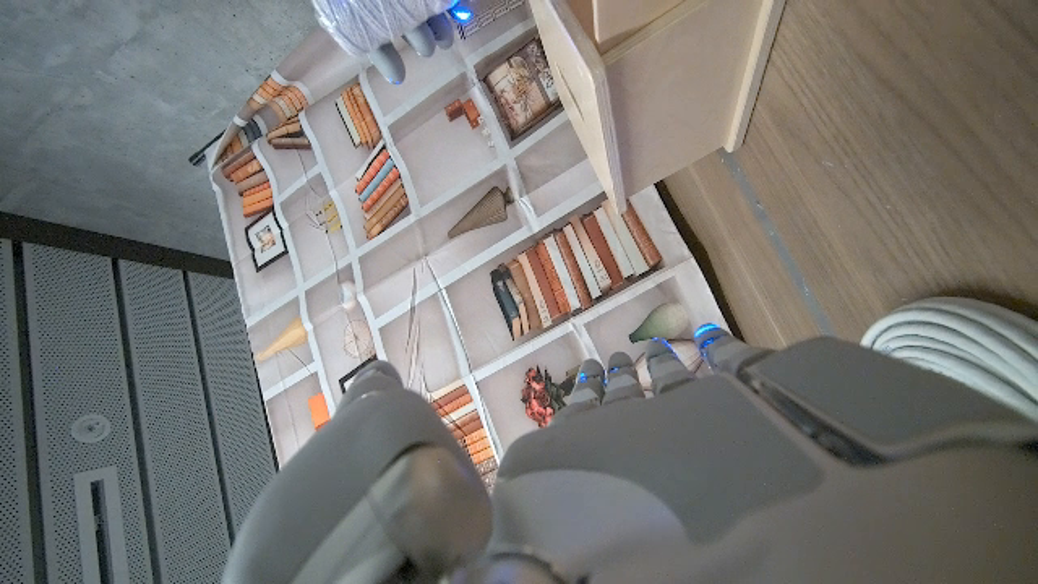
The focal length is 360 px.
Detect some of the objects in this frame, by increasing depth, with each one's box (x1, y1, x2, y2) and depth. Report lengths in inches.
- light wooden box: [530, 0, 785, 209], 8.7 in
- printed bookshelf backdrop: [209, 2, 723, 485], 26.2 in
- light wooden box: [211, 10, 723, 464], 27.3 in

